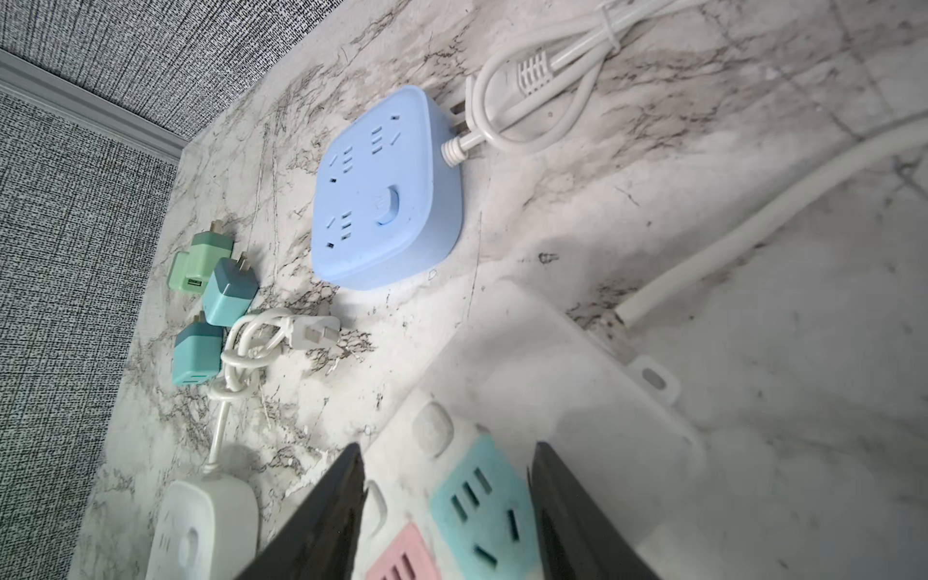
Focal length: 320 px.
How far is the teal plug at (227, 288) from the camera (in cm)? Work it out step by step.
Real size ≈ 4.0 cm
Endpoints: (209, 279), (251, 300)
Size in pixels = √((251 − 209)² + (300 − 279)²) = 47 px
Distance from the camera = focal length × real size ÷ size in pixels = 320 × 4.0 ÷ 47 = 27.2 cm
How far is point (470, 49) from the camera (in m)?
0.202
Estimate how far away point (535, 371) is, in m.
0.104
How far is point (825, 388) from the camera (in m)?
0.088
